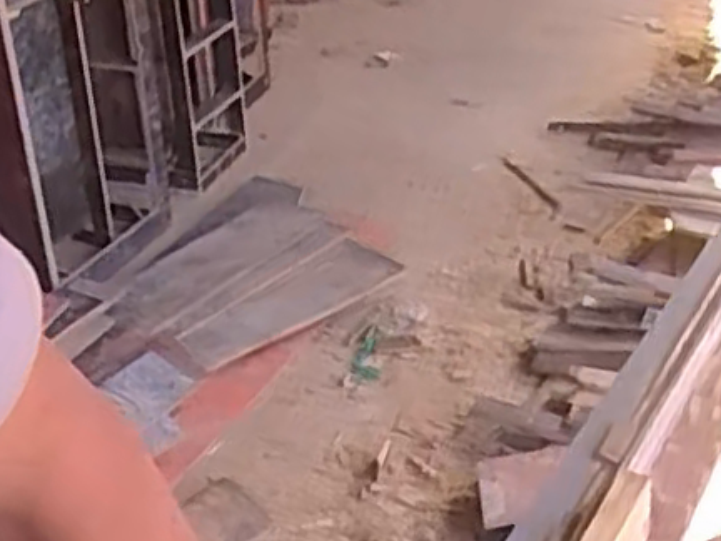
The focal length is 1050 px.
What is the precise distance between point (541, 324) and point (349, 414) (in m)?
0.58

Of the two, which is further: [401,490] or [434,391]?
[434,391]

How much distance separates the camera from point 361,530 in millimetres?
2134

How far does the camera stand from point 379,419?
8.214ft

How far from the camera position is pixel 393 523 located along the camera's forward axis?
2.12 m

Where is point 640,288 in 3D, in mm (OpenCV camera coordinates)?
(729, 46, 2741)

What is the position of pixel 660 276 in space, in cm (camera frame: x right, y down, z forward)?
(76.7, 1.5, 269.2)

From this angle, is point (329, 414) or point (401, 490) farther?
point (329, 414)

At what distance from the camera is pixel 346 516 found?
85.62 inches

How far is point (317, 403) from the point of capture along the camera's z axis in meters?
2.56

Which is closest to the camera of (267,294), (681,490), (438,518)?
(681,490)

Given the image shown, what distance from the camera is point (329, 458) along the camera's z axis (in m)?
2.37

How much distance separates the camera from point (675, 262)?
2736 mm

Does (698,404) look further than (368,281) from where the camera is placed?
No

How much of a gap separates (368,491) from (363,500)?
3.3cm

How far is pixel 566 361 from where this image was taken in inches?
99.58

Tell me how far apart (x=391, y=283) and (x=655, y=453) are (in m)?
1.96

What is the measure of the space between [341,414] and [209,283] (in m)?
0.60

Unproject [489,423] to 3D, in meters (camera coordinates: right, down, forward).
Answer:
(0.290, 0.342, 2.335)

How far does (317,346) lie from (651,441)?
1.77 m

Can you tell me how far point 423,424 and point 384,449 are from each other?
0.485ft

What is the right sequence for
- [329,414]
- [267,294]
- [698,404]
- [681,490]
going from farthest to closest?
1. [267,294]
2. [329,414]
3. [698,404]
4. [681,490]

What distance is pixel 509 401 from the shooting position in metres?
2.48
